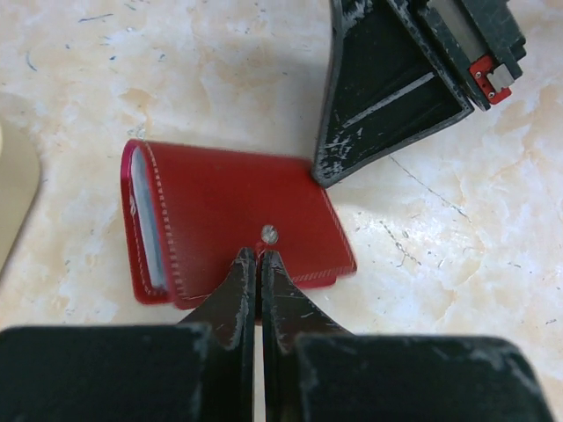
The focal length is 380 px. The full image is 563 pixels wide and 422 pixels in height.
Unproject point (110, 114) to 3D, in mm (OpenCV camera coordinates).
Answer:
(-111, -63, 240)

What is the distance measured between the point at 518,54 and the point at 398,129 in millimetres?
54

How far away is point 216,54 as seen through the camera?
25.4 centimetres

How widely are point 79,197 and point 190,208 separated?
10.8cm

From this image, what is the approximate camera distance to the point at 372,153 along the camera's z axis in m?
0.191

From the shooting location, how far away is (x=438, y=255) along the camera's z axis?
0.713ft

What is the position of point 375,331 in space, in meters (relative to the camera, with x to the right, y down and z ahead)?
(0.050, 0.064, 0.205)

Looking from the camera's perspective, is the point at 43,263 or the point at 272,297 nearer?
the point at 272,297

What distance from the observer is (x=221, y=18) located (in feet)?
0.862

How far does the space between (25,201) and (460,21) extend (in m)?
0.232

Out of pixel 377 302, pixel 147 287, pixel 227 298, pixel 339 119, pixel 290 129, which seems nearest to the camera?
pixel 227 298

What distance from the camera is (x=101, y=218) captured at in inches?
8.67

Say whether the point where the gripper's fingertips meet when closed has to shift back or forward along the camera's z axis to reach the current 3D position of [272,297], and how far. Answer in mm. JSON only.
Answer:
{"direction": "back", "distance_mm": 53}

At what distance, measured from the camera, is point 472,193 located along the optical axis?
0.228 m

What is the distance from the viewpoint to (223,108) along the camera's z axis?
0.242m

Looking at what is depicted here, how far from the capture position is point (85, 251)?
0.703 feet

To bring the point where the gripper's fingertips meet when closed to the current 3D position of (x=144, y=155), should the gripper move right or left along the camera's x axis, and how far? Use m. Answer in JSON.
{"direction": "left", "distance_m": 0.050}

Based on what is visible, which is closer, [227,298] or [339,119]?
[227,298]

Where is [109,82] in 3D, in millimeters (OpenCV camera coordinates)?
(-115, -86, 247)

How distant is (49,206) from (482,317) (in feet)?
0.839

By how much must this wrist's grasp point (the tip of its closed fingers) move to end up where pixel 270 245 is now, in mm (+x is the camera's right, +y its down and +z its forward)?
(3, -4, 23)

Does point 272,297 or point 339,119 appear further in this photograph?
point 339,119

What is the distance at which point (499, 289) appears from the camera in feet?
0.697

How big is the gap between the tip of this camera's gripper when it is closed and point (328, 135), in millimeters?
74

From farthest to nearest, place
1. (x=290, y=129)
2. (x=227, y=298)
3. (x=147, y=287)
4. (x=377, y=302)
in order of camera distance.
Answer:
(x=290, y=129), (x=377, y=302), (x=147, y=287), (x=227, y=298)

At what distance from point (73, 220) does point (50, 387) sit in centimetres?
21.8
